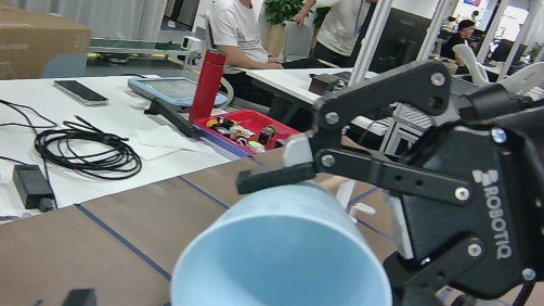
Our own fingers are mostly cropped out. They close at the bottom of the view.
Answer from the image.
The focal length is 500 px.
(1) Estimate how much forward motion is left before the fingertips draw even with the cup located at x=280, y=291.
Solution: 0.079 m.
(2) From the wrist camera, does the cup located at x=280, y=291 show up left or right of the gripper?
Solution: Right.
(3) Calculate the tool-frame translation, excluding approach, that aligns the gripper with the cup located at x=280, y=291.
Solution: 0.018 m right; 0.036 m down.
